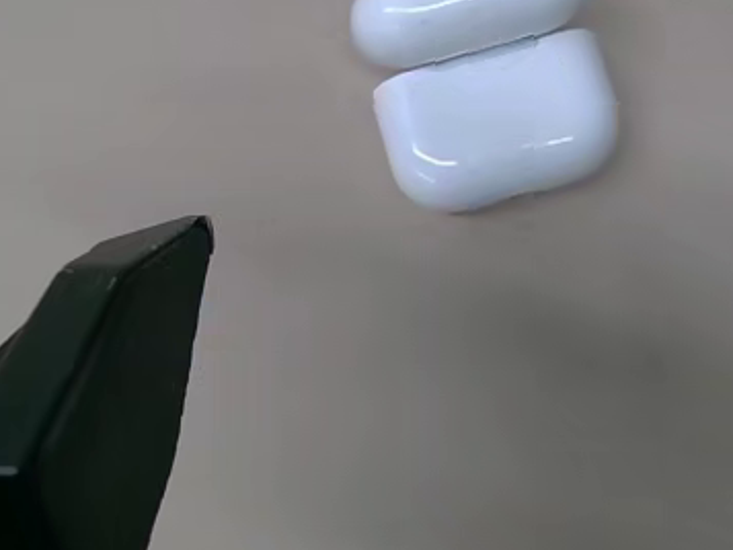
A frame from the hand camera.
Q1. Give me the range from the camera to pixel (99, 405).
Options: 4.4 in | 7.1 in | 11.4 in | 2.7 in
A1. 2.7 in

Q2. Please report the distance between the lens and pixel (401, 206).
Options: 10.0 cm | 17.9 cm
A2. 17.9 cm

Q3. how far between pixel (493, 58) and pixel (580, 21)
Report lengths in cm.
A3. 3.2 cm.

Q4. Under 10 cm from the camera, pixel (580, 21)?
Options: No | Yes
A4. No

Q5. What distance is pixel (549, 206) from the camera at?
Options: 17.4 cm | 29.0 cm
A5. 17.4 cm

